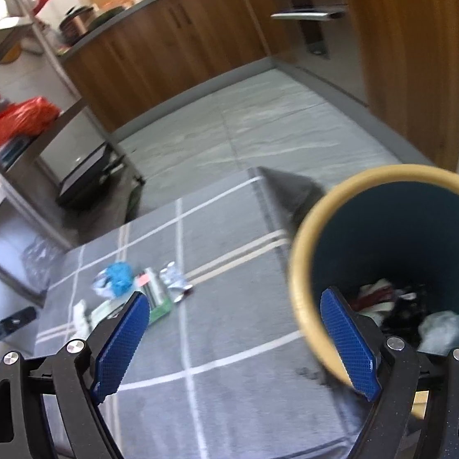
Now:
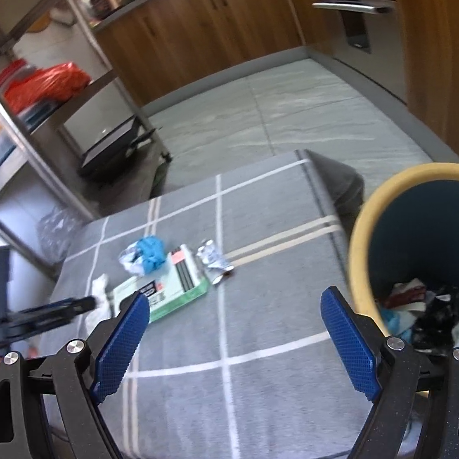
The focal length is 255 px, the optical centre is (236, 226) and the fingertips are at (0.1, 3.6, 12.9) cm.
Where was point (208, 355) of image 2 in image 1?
[174, 367]
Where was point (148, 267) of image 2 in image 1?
[117, 291]
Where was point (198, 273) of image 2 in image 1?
[161, 293]
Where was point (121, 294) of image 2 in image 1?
[97, 317]
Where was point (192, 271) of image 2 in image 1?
[156, 292]
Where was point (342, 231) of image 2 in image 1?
[291, 244]
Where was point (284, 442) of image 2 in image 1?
[244, 442]
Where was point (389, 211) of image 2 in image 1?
[334, 220]
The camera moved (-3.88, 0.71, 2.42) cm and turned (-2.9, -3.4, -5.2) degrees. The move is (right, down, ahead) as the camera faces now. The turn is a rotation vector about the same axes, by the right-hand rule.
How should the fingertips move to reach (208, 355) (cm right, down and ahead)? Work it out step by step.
In image 1: (174, 367)
Lens distortion: too large to triangulate
Depth by eye ~ 23.2 cm
Right of the camera ~ -2.8 cm
Down from the camera ~ 12.9 cm
Offset = (right, down, depth) - fingertips = (-2.8, 12.9, 23.2) - (0.1, 3.6, 12.9) = (-2.9, 9.3, 10.3) cm
Between the fingers? no
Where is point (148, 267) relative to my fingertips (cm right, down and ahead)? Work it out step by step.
In image 1: (117, 291)
Lens distortion: too large to triangulate
Depth by eye ~ 28.8 cm
Right of the camera ~ -10.5 cm
Down from the camera ~ 4.9 cm
Offset = (right, down, depth) - fingertips = (-10.5, 4.9, 28.8) - (0.1, 3.6, 12.9) = (-10.6, 1.3, 15.9) cm
Between the fingers? no
